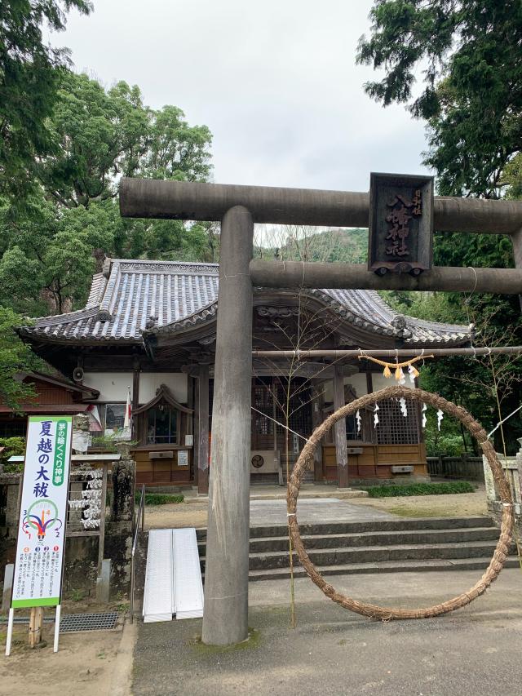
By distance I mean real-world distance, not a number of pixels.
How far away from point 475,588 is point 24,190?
28.1ft

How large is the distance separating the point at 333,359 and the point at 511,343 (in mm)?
6022

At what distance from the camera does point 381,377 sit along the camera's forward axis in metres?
14.9

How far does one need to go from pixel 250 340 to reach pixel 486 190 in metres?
10.2

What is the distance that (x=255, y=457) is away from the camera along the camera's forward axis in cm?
1436

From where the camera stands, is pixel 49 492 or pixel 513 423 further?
pixel 513 423

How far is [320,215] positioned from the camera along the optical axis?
18.1 feet

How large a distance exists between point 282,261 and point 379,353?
1948mm

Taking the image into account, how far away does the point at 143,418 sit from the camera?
13211 mm

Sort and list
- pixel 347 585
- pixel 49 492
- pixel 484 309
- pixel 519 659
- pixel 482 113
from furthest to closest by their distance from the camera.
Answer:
pixel 484 309 → pixel 482 113 → pixel 347 585 → pixel 49 492 → pixel 519 659

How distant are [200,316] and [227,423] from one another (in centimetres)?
715

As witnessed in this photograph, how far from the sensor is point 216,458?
481cm

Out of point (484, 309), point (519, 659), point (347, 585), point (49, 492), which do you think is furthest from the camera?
point (484, 309)

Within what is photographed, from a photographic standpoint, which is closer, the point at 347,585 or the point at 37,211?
the point at 347,585

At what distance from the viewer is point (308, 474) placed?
1470cm

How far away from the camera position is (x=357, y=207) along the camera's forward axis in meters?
5.54

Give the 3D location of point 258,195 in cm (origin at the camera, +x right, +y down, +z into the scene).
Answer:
(-2, -173, 536)

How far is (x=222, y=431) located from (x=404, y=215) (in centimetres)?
320

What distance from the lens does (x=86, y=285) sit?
22.4 m

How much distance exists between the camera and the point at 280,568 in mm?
7000

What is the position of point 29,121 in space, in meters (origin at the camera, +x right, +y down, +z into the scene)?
(-3.55, -3.47, 7.25)

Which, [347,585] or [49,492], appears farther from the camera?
[347,585]

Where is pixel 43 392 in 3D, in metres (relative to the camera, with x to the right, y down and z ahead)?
(-5.63, 1.16, 12.23)
